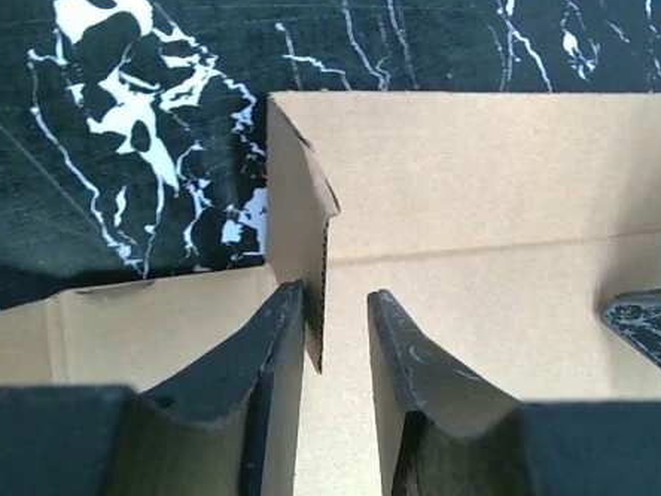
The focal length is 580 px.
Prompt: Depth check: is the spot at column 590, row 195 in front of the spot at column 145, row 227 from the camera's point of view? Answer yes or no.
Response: No

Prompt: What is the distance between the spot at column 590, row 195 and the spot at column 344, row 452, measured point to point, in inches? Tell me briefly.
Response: 5 in or so.

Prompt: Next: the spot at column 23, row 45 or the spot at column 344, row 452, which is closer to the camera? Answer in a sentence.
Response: Pretty sure it's the spot at column 23, row 45.

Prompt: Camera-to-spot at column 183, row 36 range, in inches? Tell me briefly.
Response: 7 in, roughly.

